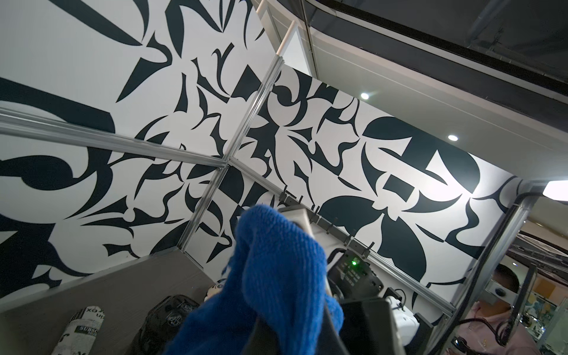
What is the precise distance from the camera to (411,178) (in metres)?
0.760

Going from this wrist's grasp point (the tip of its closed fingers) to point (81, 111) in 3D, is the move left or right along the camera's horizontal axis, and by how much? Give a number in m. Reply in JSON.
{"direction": "left", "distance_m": 0.449}

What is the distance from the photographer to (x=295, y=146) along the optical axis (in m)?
0.889

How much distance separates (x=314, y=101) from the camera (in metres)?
0.891

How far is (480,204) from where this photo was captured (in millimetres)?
695

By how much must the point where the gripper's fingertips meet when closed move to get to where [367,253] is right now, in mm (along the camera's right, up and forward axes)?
(292, -238, 645)

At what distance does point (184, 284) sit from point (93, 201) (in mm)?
417

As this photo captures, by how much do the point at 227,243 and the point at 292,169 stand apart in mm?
441

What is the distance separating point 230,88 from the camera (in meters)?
0.779

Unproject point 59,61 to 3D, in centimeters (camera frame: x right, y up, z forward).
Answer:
(-42.7, 18.8, 36.7)

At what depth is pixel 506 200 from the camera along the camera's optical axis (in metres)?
0.677

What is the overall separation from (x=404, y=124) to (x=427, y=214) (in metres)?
0.333

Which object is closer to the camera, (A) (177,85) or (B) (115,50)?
(B) (115,50)

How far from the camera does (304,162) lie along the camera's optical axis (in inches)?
34.27

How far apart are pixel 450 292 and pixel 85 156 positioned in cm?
115.1

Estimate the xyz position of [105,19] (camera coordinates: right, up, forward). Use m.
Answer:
(-0.364, 0.281, 0.392)

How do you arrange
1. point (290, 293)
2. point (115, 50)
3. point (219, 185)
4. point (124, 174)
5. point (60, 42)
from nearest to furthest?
point (290, 293) → point (60, 42) → point (115, 50) → point (124, 174) → point (219, 185)

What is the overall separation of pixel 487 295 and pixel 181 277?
1.052m

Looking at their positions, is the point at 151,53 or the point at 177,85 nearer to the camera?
the point at 151,53

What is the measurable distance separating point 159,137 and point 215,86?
0.251 metres

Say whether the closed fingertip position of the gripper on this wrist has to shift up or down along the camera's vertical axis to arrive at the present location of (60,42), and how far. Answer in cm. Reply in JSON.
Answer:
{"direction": "up", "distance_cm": 26.6}

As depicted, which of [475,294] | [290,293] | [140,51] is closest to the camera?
[290,293]

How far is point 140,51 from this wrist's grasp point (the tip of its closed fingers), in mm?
601

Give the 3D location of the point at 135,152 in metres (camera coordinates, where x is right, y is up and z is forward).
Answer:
(-0.415, 0.047, 0.535)

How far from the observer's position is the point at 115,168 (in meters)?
0.546

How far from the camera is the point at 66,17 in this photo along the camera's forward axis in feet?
1.143

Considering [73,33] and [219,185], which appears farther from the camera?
[219,185]
